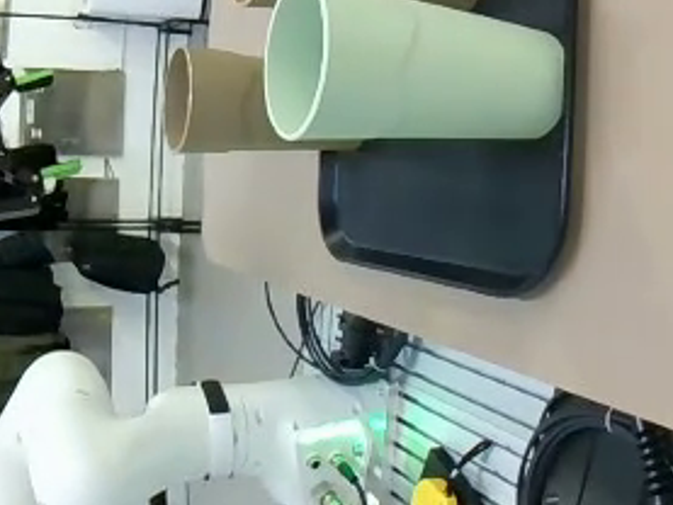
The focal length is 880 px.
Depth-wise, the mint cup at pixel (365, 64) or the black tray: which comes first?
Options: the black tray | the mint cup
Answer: the mint cup
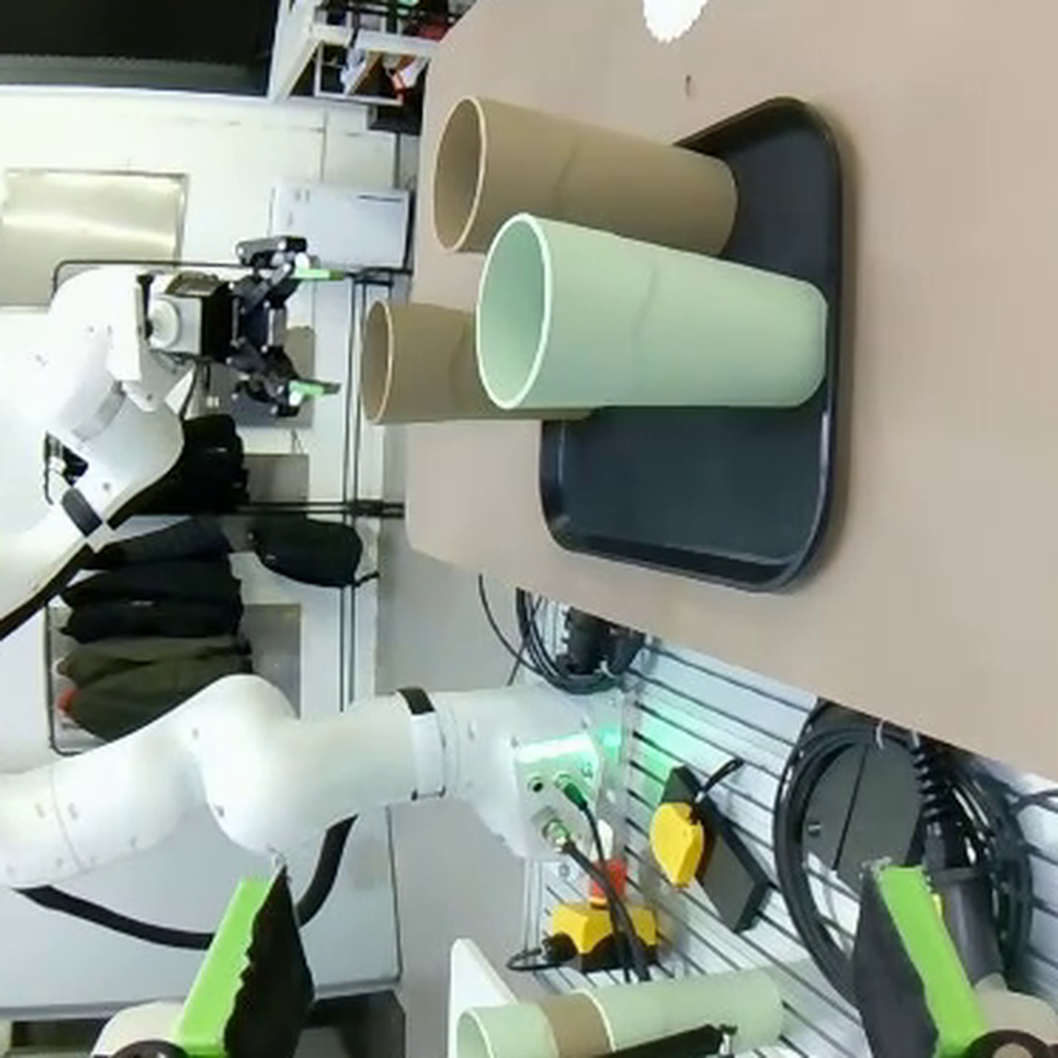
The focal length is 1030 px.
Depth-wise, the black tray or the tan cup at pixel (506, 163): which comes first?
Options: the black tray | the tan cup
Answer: the tan cup
